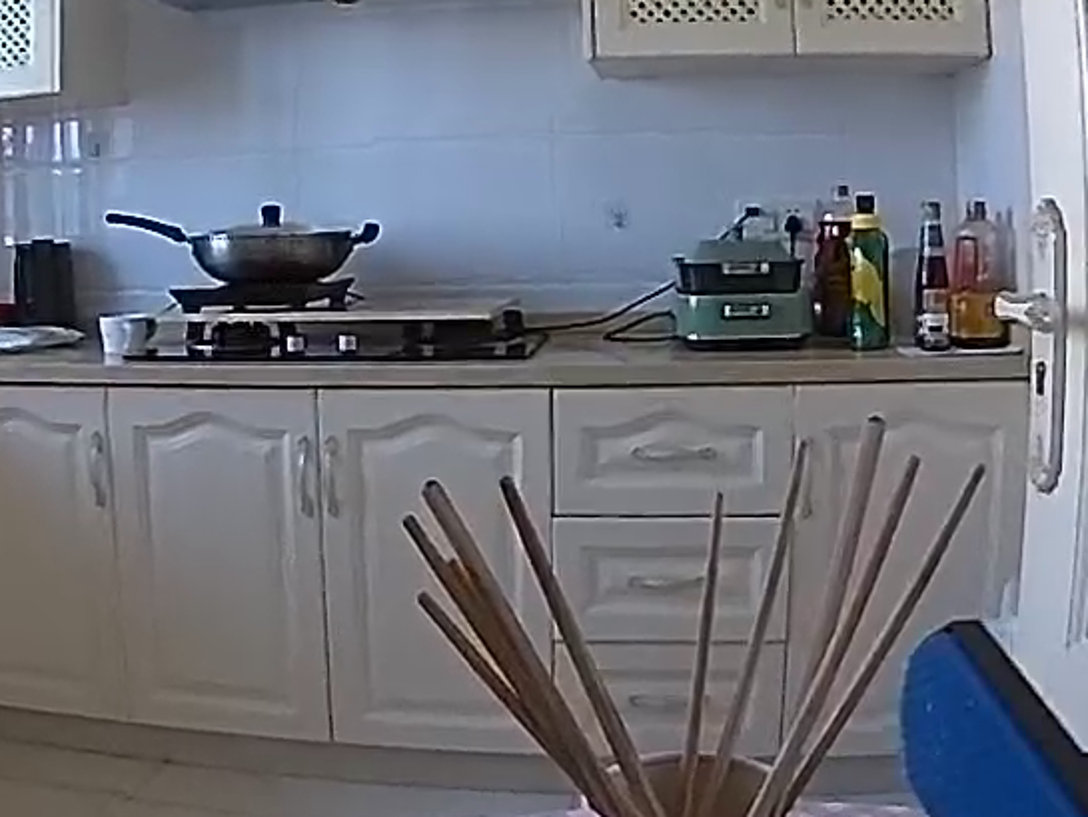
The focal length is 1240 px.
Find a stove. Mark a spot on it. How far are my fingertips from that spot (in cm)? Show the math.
Where the fingertips would meet: at (412, 611), depth ~ 13.1 cm
Stove: at (220, 324), depth ~ 230.5 cm
Forward = object depth - fingertip depth = 230.5 - 13.1 = 217.4 cm
Right of the fingertips ~ -36.4 cm
Down from the fingertips ~ 3.2 cm
Total distance = sqrt(forward**2 + right**2 + down**2) = sqrt(217.4**2 + (-36.4)**2 + 3.2**2) = 220.4 cm
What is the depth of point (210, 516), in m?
2.158
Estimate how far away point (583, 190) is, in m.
2.523
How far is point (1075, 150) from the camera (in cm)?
90.7
